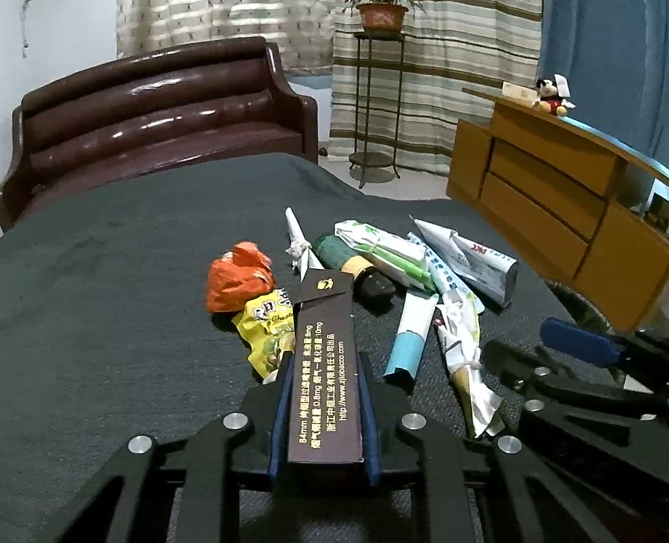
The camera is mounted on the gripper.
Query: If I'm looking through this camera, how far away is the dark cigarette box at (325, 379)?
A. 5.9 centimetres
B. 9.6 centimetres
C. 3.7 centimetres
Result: B
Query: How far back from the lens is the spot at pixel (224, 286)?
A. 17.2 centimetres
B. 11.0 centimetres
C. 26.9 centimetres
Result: A
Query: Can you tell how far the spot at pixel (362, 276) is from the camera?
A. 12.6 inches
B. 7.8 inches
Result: B
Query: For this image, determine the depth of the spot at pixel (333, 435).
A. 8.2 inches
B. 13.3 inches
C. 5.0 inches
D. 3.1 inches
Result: D
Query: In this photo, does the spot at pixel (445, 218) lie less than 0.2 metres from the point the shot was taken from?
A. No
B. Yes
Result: A
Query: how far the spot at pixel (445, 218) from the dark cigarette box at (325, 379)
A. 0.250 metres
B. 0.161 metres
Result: A
